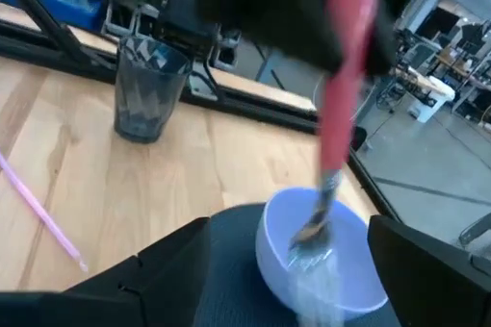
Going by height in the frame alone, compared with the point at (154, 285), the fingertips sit higher.
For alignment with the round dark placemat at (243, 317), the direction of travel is left.
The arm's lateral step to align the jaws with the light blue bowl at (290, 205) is 2.4 centimeters right.
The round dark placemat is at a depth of 29.8 centimeters.
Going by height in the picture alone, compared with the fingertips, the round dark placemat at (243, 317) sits lower.
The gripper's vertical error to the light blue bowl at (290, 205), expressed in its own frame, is 9.9 centimeters down.
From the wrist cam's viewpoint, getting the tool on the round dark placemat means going down.
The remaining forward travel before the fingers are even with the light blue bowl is 21.9 centimeters.
